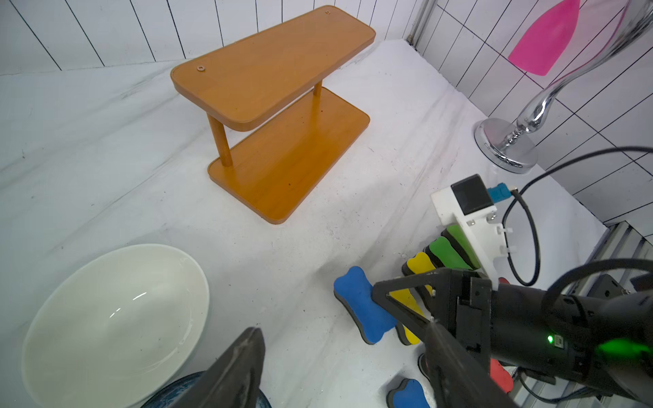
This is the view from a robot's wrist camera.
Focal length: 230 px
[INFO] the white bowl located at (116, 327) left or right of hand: left
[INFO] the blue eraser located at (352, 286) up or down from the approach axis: down
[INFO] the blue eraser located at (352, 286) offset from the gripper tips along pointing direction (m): 0.114
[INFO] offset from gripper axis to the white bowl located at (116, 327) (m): left 0.220 / down 0.116
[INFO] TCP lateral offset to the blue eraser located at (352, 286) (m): right 0.016
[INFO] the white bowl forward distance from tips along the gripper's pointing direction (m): 0.089
